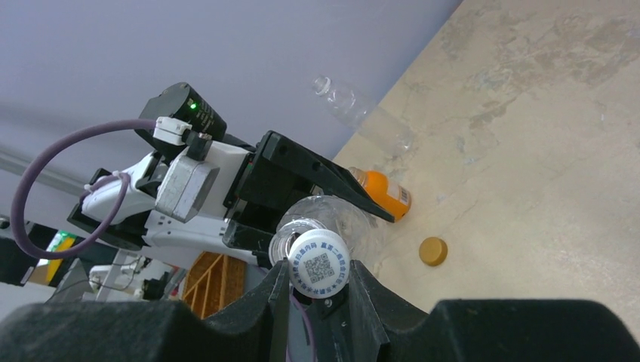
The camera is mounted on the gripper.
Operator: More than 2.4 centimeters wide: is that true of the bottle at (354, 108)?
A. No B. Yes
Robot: B
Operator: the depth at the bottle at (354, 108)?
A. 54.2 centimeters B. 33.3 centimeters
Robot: A
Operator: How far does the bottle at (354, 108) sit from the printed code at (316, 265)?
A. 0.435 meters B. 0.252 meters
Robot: A
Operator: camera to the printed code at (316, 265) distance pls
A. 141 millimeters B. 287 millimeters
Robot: A
